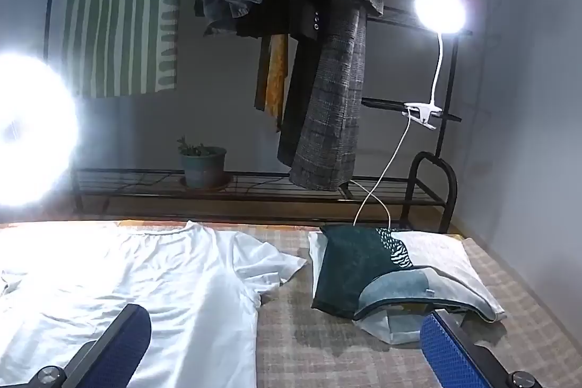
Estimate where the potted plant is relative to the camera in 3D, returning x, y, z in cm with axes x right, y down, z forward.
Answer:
(-25.1, -16.2, 99.8)
